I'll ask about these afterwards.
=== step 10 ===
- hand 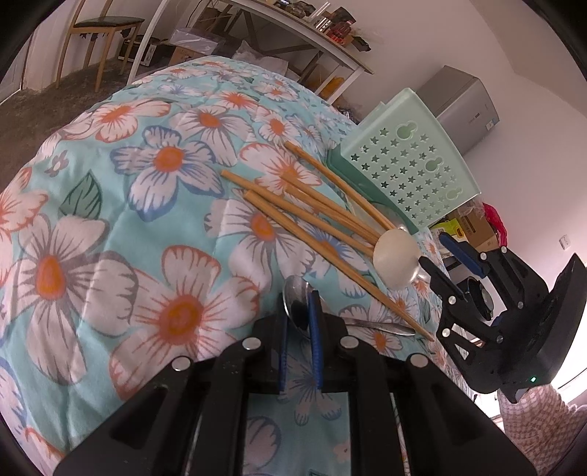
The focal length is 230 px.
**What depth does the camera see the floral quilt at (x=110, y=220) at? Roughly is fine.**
0.08 m

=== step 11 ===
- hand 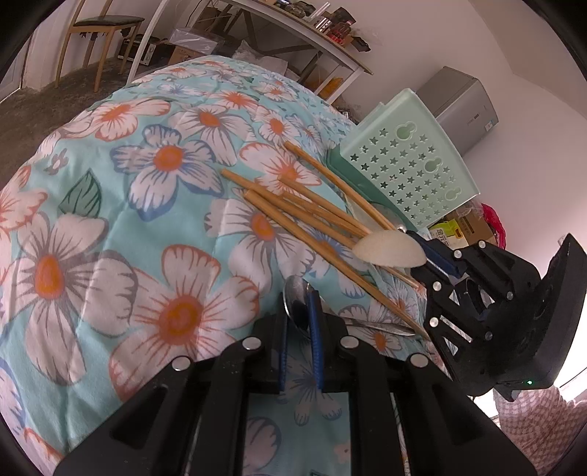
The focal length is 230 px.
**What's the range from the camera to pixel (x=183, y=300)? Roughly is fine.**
0.08 m

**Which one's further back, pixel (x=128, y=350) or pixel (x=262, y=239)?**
pixel (x=262, y=239)

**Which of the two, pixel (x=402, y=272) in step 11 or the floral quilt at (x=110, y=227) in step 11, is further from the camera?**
pixel (x=402, y=272) in step 11

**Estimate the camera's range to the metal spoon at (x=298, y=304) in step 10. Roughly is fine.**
0.11 m

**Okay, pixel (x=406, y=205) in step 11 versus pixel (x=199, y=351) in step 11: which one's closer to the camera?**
pixel (x=199, y=351) in step 11

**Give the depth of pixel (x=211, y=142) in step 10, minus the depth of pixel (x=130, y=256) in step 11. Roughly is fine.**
0.06 m

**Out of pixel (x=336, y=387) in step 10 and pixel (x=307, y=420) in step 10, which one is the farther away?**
pixel (x=307, y=420) in step 10

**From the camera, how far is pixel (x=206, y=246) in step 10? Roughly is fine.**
0.10 m

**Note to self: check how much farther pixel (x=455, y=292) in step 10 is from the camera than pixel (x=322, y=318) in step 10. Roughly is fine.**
0.07 m

